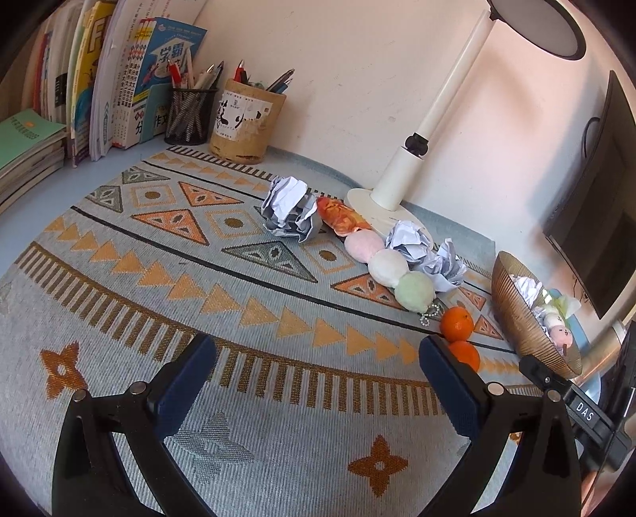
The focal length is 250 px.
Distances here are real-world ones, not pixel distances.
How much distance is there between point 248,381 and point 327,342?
0.215 ft

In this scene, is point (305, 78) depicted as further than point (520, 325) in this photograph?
Yes

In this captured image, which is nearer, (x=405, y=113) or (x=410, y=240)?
(x=410, y=240)

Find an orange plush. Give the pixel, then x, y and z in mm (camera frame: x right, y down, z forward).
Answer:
(341, 216), at (29, -54, 264)

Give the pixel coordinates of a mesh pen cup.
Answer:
(190, 115)

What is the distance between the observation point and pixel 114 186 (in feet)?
0.636

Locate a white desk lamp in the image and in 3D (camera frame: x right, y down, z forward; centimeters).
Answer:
[401,175], at (13.1, -13.7, 33.6)

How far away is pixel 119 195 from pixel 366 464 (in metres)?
0.318

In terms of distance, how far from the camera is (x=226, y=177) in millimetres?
289

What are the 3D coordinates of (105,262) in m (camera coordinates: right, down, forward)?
(-0.160, -0.002, 0.135)

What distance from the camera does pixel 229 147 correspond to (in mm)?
311

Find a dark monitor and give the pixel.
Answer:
(596,206)

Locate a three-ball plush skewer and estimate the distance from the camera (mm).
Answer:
(387, 267), 230 mm

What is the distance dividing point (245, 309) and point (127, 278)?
9.2cm

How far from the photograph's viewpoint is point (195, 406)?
0.104 metres

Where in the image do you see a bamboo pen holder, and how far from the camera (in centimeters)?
(246,121), 28.9 centimeters

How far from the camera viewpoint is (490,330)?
27.5 centimetres

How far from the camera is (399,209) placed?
1.308 feet

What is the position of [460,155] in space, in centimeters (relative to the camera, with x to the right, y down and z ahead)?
(27.6, -20.9, 37.2)

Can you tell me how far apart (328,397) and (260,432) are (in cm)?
5.0

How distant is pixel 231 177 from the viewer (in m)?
0.295

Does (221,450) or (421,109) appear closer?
(221,450)

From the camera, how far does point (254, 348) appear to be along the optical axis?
0.145m
